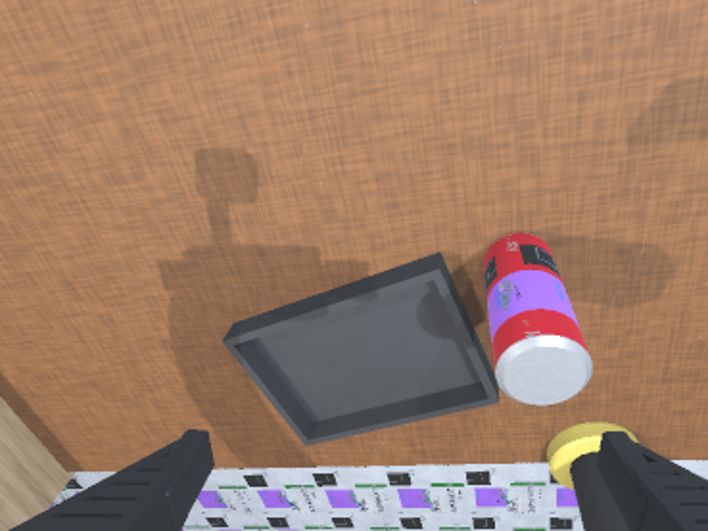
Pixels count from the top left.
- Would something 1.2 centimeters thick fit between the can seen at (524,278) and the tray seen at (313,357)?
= yes
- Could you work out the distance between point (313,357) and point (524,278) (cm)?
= 23.1
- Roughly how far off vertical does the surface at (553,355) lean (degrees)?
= 88
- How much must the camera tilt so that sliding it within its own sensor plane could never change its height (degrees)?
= 32
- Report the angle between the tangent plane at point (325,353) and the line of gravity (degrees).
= 90
